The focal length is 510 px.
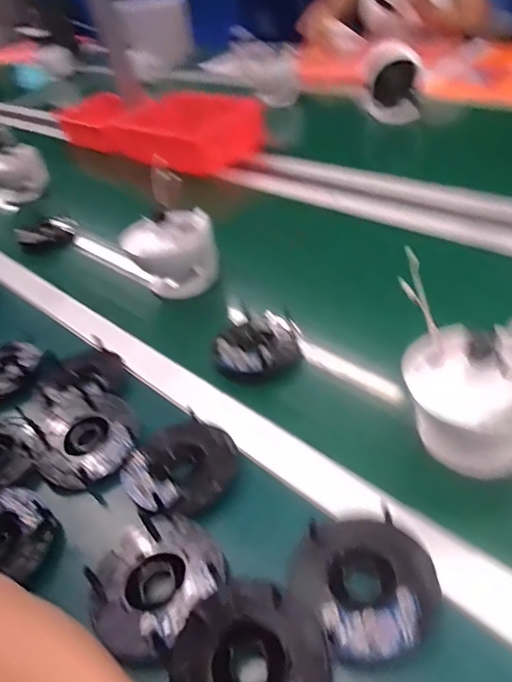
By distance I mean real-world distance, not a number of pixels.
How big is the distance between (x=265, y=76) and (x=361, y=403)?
1075 millimetres

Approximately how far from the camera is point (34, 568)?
422 millimetres

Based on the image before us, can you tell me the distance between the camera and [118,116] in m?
1.242

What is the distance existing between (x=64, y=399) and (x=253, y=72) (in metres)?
1.093

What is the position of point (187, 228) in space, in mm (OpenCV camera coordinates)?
(-91, -150, 687)

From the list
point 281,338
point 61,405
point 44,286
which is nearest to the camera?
point 61,405

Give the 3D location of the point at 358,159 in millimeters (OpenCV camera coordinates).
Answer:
(242, -427, 1207)

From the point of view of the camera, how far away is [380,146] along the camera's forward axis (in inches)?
45.83

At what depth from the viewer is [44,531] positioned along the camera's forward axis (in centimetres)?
44.5

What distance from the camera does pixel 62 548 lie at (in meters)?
0.439

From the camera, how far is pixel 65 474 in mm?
493

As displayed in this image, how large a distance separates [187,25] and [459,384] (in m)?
2.012

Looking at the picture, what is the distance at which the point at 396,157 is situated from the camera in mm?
1169

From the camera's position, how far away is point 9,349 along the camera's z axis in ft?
2.141

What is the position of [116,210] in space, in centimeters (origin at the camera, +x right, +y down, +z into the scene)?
(-38.5, -35.9, 142.6)

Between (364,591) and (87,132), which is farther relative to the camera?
(87,132)

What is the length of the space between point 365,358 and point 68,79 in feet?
5.608

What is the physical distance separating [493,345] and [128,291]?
0.821 m

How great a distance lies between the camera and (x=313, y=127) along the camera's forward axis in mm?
1256

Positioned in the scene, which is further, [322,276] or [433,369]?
[322,276]

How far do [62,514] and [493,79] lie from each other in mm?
1229

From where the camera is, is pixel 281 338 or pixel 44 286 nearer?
pixel 281 338

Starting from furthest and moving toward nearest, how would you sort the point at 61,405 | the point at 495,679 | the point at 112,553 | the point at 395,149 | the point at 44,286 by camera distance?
the point at 395,149 → the point at 44,286 → the point at 61,405 → the point at 112,553 → the point at 495,679
